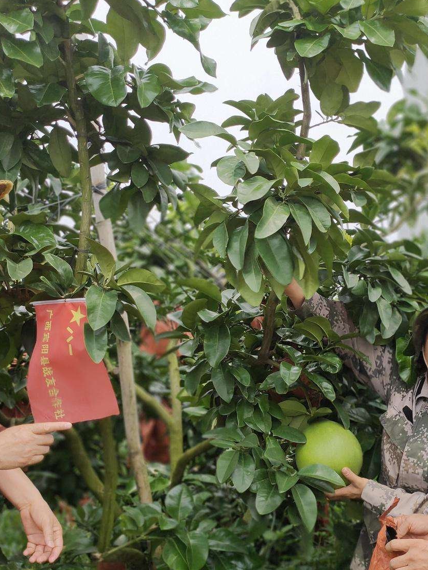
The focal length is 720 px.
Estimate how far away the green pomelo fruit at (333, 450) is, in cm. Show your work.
Opposite edges: (296, 453), (362, 453)
Real size: about 19.3 cm
Size in pixels = 362 - 296 = 66 px
Depth = focal length * real size / size in pixels = 720 * 19.3 / 66 = 210.5 cm
